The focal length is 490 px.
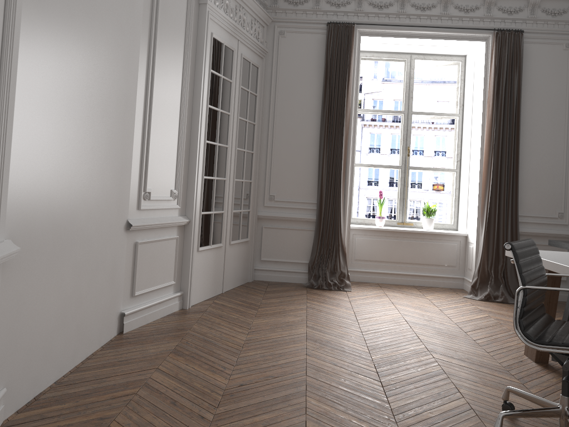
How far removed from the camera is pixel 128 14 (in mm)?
3279

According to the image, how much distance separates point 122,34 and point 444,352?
3163 mm

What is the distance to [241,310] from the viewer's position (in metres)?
4.48

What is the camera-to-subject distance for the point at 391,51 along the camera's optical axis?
6.41m

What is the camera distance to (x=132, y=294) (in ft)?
12.3

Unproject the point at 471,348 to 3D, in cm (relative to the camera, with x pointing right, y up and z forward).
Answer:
(140, -100, 378)

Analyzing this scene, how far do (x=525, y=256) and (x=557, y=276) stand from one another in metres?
1.23

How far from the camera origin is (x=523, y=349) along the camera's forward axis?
382cm

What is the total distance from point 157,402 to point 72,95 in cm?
166

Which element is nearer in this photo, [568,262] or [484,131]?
[568,262]

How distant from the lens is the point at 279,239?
5.94 meters

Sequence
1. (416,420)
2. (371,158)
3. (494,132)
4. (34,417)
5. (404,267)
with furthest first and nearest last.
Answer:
(371,158)
(404,267)
(494,132)
(416,420)
(34,417)

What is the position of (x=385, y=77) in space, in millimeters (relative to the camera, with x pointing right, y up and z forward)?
(1945, 2621, 9287)

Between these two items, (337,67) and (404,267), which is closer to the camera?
(337,67)

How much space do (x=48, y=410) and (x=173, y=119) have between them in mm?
2390

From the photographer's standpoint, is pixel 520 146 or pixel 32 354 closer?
pixel 32 354

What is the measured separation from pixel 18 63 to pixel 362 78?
25.9 ft

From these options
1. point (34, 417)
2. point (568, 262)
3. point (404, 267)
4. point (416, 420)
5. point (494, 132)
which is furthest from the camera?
point (404, 267)

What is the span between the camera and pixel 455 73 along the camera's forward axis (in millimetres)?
9090

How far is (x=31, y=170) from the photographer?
90.2 inches

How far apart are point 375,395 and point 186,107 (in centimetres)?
274

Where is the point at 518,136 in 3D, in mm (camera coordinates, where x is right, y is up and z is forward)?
(2704, 888, 5631)

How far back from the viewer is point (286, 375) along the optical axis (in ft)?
9.91
